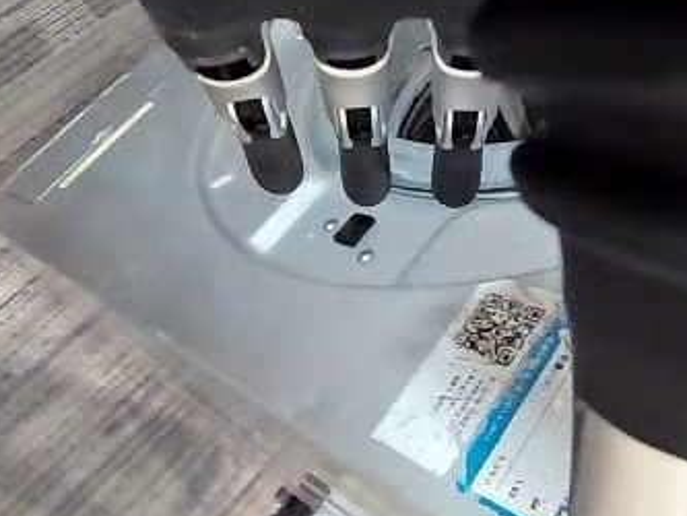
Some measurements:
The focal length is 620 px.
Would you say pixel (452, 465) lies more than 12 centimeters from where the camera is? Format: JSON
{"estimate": true}
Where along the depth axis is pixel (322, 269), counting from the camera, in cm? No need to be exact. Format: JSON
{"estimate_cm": 25}
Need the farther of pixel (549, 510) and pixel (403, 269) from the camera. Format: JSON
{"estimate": "pixel (403, 269)"}
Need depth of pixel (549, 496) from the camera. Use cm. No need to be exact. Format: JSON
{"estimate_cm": 14}
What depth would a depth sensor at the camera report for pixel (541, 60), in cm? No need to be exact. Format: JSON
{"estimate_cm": 5}
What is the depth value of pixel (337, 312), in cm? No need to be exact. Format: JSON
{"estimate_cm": 22}
